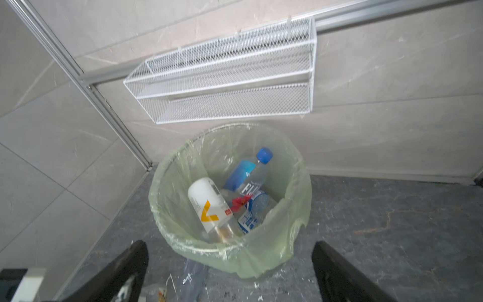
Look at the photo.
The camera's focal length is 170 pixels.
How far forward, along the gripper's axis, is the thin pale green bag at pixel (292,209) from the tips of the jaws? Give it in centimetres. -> 10.1 cm.
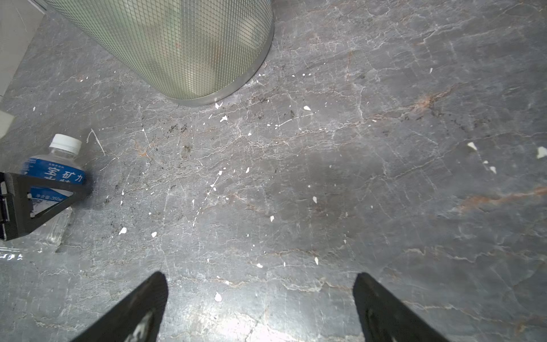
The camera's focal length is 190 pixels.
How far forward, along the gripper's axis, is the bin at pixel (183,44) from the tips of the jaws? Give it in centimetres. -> 15.7 cm.
